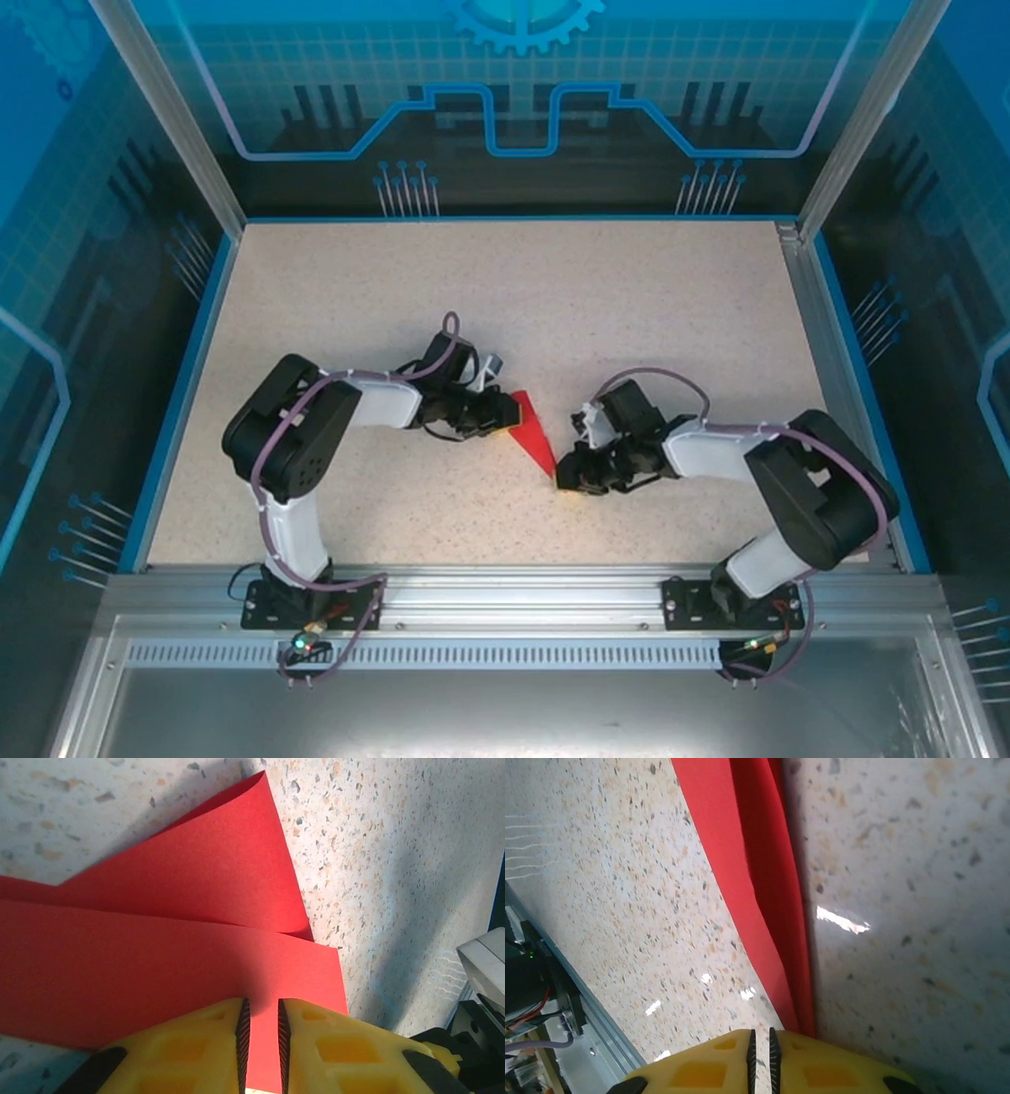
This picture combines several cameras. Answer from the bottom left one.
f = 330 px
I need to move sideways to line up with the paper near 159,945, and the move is 2.2 cm left.
